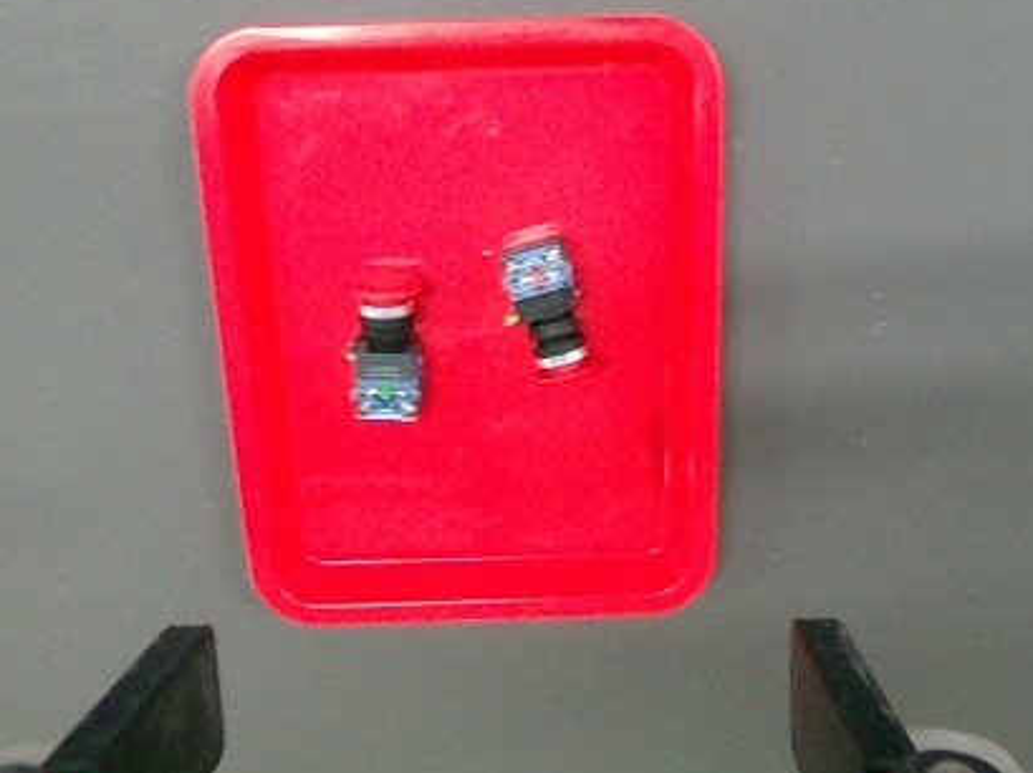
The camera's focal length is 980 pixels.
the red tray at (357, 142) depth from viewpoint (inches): 20.3
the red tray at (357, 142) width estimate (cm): 26.6
